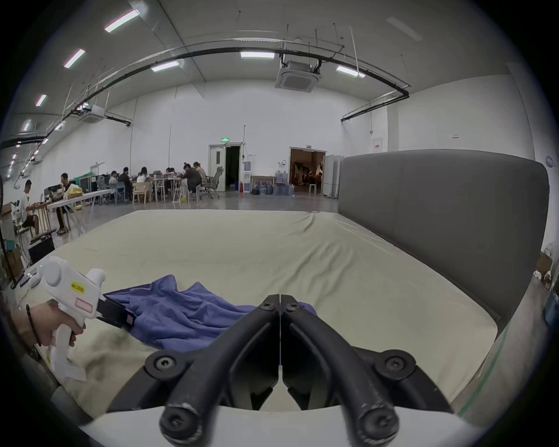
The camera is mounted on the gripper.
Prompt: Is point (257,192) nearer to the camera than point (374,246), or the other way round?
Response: point (374,246)

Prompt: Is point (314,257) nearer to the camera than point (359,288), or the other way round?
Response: point (359,288)

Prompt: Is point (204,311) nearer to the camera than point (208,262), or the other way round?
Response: point (204,311)

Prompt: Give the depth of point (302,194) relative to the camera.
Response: 699.0 centimeters

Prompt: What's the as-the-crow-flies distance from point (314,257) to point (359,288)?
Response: 22.1 centimeters

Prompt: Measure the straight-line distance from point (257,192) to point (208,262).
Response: 604.7 centimeters

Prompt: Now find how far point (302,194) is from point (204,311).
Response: 693.5 centimeters

